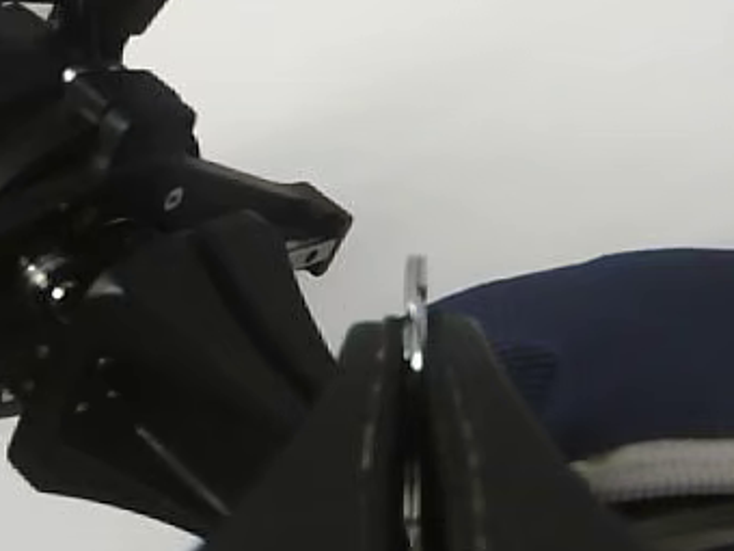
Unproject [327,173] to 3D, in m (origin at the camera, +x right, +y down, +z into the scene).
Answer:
(-0.022, -0.055, 0.575)

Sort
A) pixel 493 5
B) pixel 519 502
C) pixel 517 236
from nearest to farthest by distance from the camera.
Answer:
pixel 519 502
pixel 517 236
pixel 493 5

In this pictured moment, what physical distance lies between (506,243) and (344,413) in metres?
0.426

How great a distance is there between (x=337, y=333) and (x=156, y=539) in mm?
118

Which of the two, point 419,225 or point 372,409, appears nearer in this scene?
point 372,409

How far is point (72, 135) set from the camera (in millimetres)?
238

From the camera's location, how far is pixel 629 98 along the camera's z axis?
0.562m

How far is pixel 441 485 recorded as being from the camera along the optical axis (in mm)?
88

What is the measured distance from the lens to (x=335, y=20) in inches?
26.18

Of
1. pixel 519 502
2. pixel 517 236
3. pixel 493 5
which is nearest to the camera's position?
pixel 519 502

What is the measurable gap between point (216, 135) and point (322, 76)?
0.239 ft

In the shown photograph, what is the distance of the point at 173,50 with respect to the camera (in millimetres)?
680

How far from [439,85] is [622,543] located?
1.780ft

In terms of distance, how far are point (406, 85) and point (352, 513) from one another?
21.43 inches

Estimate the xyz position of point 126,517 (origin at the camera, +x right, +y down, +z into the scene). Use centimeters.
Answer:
(-9.9, 9.9, 46.0)

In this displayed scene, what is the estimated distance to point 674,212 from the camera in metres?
0.505

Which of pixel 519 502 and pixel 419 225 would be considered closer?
pixel 519 502

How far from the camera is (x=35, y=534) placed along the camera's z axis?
0.465 m

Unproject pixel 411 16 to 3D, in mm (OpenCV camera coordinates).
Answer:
(27, -162, 652)

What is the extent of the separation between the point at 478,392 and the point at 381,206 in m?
0.453

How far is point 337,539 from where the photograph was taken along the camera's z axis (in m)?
0.078

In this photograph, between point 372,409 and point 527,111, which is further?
point 527,111

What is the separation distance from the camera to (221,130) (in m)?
0.616
